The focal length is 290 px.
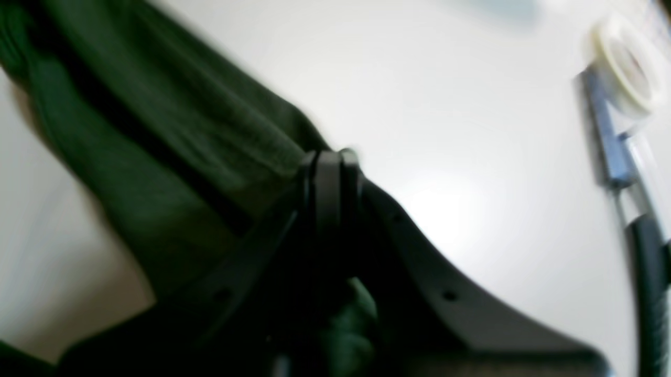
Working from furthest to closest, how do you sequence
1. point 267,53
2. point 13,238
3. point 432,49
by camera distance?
point 432,49
point 267,53
point 13,238

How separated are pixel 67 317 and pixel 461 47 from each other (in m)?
0.27

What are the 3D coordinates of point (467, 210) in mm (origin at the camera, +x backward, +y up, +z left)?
(-171, -13, -79)

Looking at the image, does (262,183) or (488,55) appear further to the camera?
(488,55)

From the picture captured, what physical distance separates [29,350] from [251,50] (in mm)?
142

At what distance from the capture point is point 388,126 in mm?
165

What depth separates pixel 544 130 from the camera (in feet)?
0.76

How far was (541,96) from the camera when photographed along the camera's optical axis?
0.807ft

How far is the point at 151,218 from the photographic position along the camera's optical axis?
0.10 m

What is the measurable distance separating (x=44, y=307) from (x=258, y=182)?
0.257ft

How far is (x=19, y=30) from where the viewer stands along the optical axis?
10.0cm

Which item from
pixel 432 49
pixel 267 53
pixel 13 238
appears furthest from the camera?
pixel 432 49

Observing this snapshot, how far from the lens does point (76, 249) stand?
3.58 inches

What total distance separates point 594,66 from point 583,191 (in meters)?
0.17

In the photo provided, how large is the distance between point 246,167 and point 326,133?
4.6 centimetres

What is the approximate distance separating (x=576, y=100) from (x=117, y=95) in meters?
0.35

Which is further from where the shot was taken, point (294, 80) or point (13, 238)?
point (294, 80)

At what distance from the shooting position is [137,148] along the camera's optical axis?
108 millimetres

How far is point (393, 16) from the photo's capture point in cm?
19.7

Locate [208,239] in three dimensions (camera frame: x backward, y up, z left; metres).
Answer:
(-0.108, -0.019, 0.048)

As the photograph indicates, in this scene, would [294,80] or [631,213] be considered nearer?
[294,80]

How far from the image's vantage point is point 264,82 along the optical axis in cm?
13.6

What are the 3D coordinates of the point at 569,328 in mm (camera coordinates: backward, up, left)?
(-177, -87, -145)
